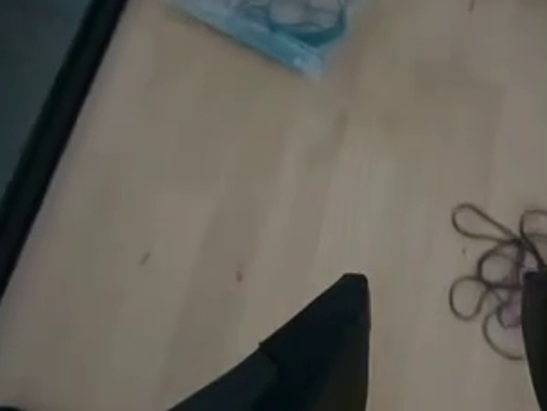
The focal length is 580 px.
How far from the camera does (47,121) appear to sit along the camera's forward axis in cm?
48.9

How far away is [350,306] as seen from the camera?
0.087 metres

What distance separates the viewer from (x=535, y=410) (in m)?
0.400

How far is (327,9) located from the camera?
0.522 m

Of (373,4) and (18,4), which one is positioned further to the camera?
(18,4)

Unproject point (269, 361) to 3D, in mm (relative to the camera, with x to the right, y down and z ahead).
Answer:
(0, 19, 72)

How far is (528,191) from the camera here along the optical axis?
452mm

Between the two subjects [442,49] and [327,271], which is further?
[442,49]

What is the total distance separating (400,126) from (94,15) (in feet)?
0.892

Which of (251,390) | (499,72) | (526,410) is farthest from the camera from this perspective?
(499,72)

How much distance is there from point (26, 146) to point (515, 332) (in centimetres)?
39.8

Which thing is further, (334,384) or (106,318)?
(106,318)

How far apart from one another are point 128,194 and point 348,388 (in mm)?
421

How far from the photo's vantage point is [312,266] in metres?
0.452

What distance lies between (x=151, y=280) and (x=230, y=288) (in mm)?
58

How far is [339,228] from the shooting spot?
0.459 m

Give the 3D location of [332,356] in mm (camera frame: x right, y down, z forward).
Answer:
(7, 18, 72)

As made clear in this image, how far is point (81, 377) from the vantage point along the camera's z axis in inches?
17.46

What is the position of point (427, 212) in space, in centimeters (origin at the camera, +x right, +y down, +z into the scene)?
(12.4, 0.6, 45.5)

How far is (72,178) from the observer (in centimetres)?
49.3

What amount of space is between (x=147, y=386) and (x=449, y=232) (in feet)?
0.816

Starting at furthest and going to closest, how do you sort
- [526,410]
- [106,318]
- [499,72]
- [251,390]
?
[499,72], [106,318], [526,410], [251,390]

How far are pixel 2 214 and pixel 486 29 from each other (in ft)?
1.383
